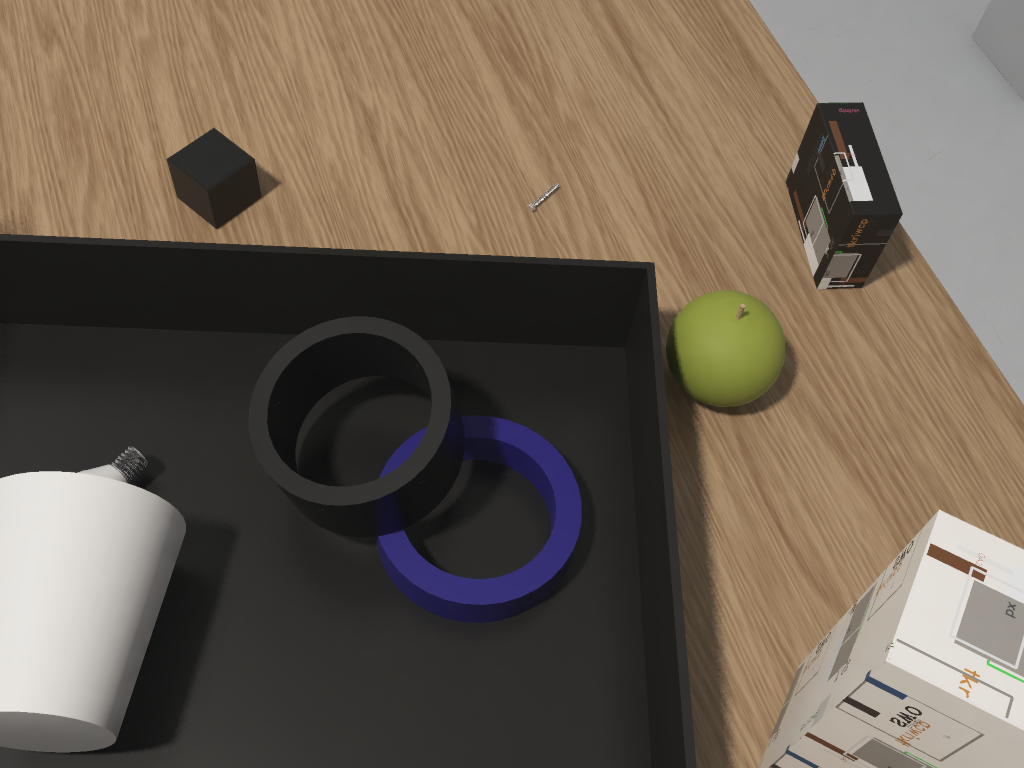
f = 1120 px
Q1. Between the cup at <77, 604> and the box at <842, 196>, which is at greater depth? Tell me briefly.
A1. The box.

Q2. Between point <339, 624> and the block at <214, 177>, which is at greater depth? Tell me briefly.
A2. The block at <214, 177>.

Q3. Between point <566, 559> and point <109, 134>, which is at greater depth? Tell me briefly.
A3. Point <109, 134>.

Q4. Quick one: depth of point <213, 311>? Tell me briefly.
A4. Looks like 598mm.

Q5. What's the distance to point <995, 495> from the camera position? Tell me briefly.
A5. Estimated at 595mm.

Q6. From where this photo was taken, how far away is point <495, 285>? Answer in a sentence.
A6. Point <495, 285> sits about 578mm away.

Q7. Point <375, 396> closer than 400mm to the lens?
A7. no

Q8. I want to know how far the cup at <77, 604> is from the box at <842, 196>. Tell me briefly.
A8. Straight line: 440mm.

